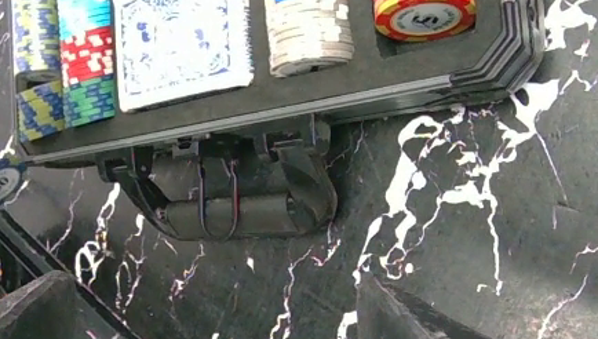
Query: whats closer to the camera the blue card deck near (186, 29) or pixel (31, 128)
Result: blue card deck near (186, 29)
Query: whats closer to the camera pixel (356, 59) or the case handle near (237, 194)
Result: pixel (356, 59)
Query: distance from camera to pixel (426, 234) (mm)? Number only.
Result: 295
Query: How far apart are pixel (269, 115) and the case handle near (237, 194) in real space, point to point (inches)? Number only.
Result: 2.6
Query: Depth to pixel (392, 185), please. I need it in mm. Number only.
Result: 306
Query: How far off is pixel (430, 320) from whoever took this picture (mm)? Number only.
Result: 108
